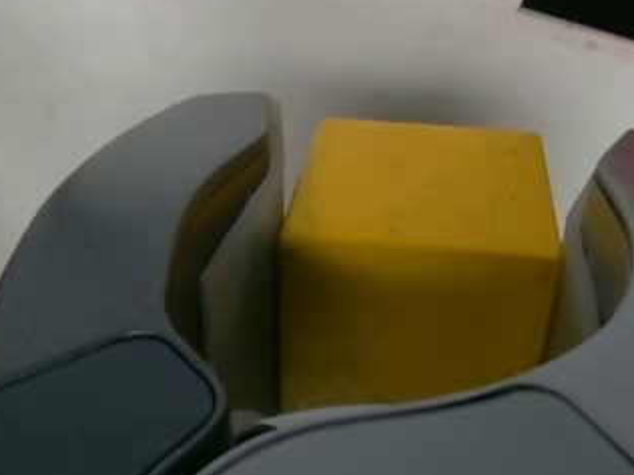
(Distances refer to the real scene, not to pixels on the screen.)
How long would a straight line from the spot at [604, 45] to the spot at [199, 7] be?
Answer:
122 mm
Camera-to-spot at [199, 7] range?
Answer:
230 mm
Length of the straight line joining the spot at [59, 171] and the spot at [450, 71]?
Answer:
133 mm
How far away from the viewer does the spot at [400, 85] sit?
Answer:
245 mm
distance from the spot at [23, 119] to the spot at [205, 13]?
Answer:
71 mm
